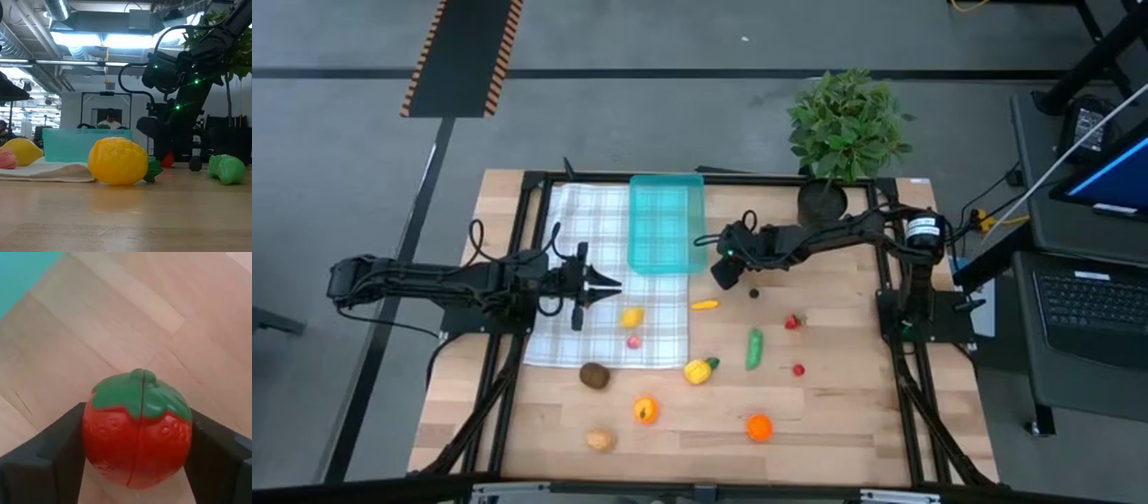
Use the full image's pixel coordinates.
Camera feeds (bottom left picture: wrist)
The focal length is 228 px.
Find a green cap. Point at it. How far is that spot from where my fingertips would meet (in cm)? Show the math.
Where the fingertips would meet: at (134, 415), depth ≈ 10.9 cm
Green cap: at (126, 394), depth ≈ 8.1 cm
Ahead = object depth - fingertip depth = 8.1 - 10.9 = -2.8 cm
Right of the fingertips ≈ -0.6 cm
Down from the fingertips ≈ -1.2 cm
Distance = √(ahead² + right² + down²) = √((-2.8)² + (-0.6)² + (-1.2)²) = 3.1 cm
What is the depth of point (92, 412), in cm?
8.2
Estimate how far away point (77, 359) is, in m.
0.120
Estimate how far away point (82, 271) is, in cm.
12.7
